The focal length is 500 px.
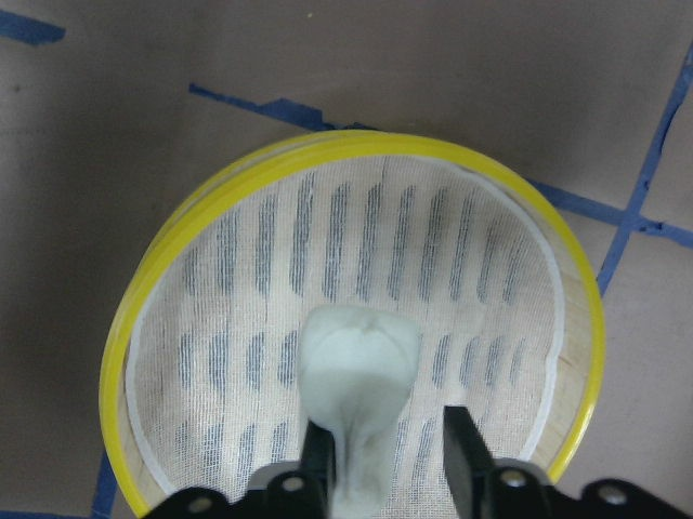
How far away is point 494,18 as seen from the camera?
0.795 feet

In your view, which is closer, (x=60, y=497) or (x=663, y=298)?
(x=60, y=497)

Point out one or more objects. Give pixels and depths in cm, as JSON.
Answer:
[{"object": "white bun", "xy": [360, 357], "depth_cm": 17.4}]

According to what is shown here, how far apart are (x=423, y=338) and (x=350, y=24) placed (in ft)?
0.50

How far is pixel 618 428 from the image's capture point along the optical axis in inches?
13.23

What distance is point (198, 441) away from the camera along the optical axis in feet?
0.76

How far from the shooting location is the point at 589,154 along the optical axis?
274 millimetres

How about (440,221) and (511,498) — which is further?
(440,221)

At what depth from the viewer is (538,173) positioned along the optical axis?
271mm

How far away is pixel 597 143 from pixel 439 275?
0.12 m

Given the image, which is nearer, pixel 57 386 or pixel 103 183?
pixel 103 183

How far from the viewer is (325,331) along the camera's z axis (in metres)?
0.18

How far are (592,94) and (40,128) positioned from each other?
266 mm

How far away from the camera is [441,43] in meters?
0.24

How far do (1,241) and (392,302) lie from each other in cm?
17.8

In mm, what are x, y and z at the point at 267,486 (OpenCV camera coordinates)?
(-18, 51, 113)

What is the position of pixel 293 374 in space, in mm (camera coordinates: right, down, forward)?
(-27, 54, 240)

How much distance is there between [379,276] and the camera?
23.8cm
